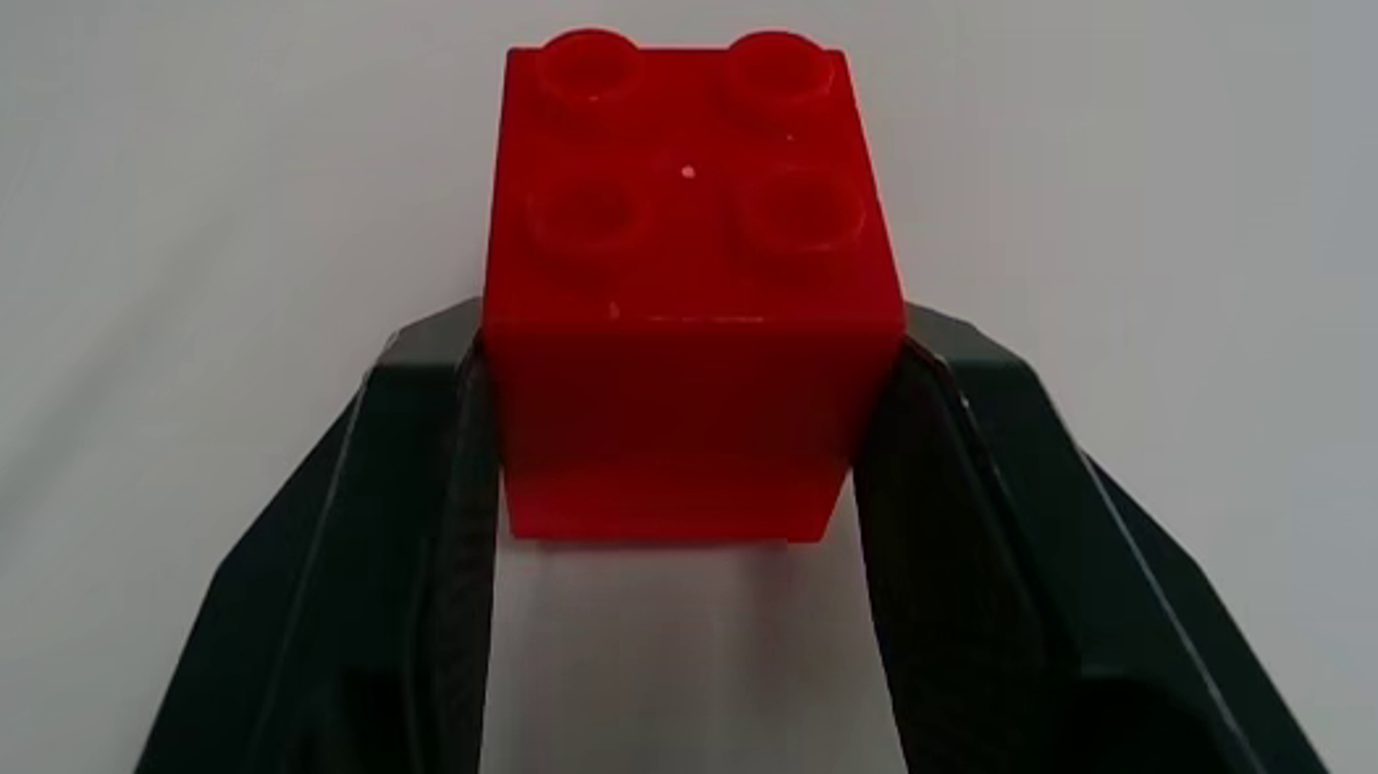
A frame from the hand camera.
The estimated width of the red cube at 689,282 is 3.1 centimetres.
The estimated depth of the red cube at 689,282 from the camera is 7.7 centimetres.
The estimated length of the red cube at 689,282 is 4.6 centimetres.
